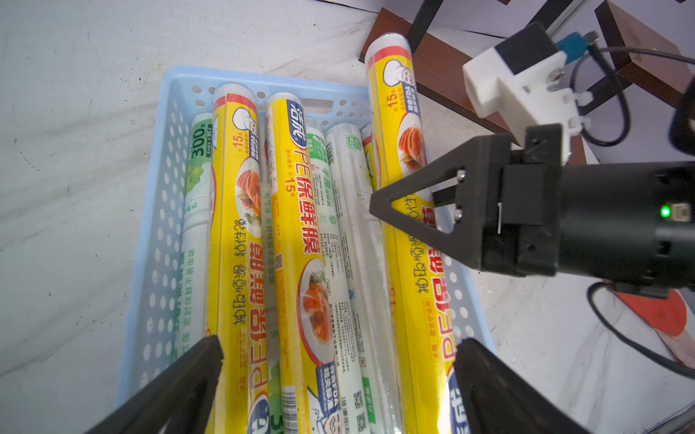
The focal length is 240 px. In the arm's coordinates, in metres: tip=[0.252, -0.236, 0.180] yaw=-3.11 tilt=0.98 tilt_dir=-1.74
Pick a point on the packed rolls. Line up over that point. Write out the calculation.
Packed rolls: pixel (301, 226)
Going straight down, the gripper lands at: (309, 351)
Error right in the picture ~ -0.011 m
Error up in the picture ~ 0.083 m
Picture right, in the arm's axes = (cos(yaw), sin(yaw)) = (cos(-3.11), sin(-3.11)) = (-1.000, -0.032)
Picture up, in the arm's axes = (-sin(yaw), cos(yaw)) = (0.032, -1.000)
Move = error right * picture right + error up * picture up = -0.011 * (-1.000, -0.032) + 0.083 * (0.032, -1.000) = (0.014, -0.083) m
Goal = tip + move = (0.252, -0.236) + (0.014, -0.083) = (0.266, -0.319) m
Distance to move = sqrt(0.014**2 + (-0.083)**2) = 0.084 m
Lined up before the move (within 0.02 m)? 0.084 >= 0.02, so no
